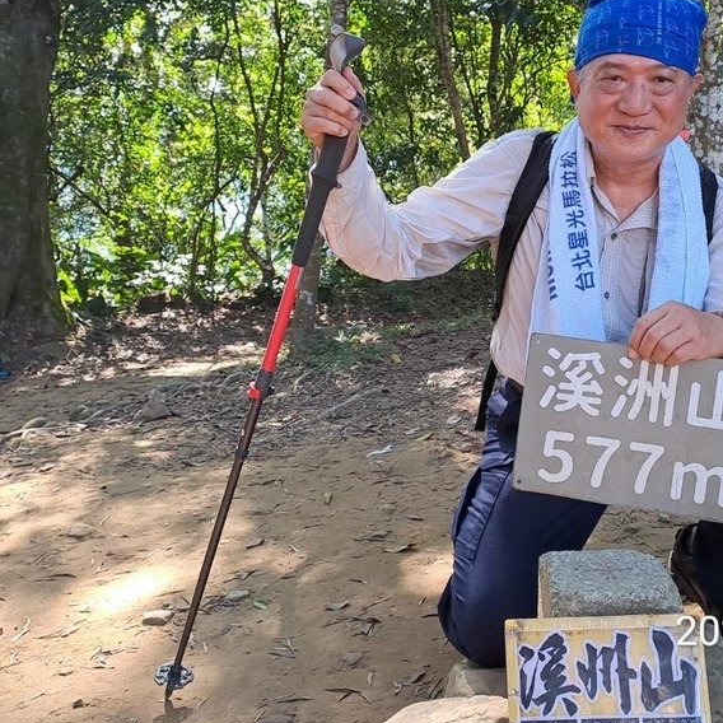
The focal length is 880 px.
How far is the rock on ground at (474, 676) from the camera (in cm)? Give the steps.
Edges: (445, 680), (506, 680)
Actual size: about 14.1 cm
Size in pixels = 506 - 445 = 61 px
Depth = focal length * actual size / size in pixels = 880 * 14.1 / 61 = 203.4 cm
